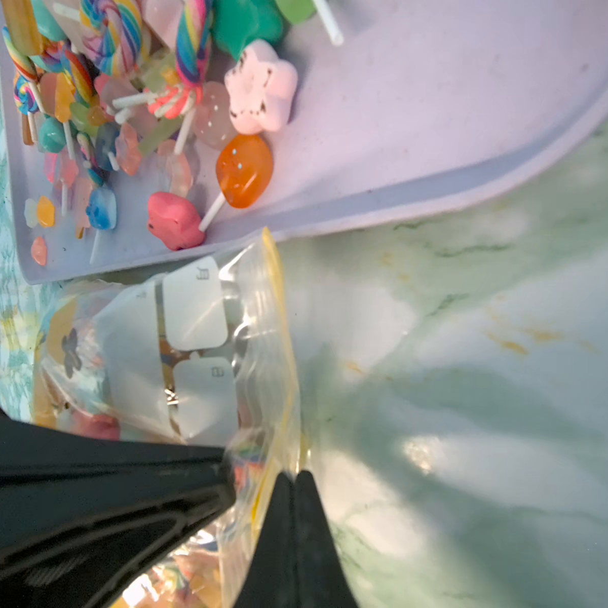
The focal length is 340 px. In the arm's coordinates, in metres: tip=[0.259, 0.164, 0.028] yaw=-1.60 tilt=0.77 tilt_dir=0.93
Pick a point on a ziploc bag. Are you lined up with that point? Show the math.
Ziploc bag: pixel (164, 359)
Spot straight below the gripper: (327, 458)
Gap right in the image ≈ -0.042 m
Gap up in the image ≈ 0.031 m
Image right, in the arm's axes = (cos(yaw), sin(yaw)) = (cos(-1.60), sin(-1.60)) = (-0.029, -1.000)
Image up, in the arm's axes = (-sin(yaw), cos(yaw)) = (1.000, -0.029)
Move = gap right × image right + gap up × image up = -0.042 × (-0.029, -1.000) + 0.031 × (1.000, -0.029) = (0.032, 0.041) m
New position = tip + move = (0.259, 0.164) + (0.032, 0.041) = (0.291, 0.205) m
Distance to move = √(0.032² + 0.041²) = 0.052 m
Lined up (within 0.02 m)? 0.052 ≥ 0.02, so no
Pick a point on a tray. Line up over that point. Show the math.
Tray: pixel (458, 93)
Spot straight below the gripper: (327, 458)
Gap right in the image ≈ 0.038 m
Gap up in the image ≈ 0.095 m
Image right, in the arm's axes = (cos(yaw), sin(yaw)) = (cos(-1.60), sin(-1.60)) = (-0.029, -1.000)
Image up, in the arm's axes = (-sin(yaw), cos(yaw)) = (1.000, -0.029)
Move = gap right × image right + gap up × image up = 0.038 × (-0.029, -1.000) + 0.095 × (1.000, -0.029) = (0.094, -0.041) m
New position = tip + move = (0.259, 0.164) + (0.094, -0.041) = (0.353, 0.123) m
Distance to move = √(0.094² + (-0.041)²) = 0.103 m
Lined up already (within 0.02 m)? 0.103 ≥ 0.02, so no
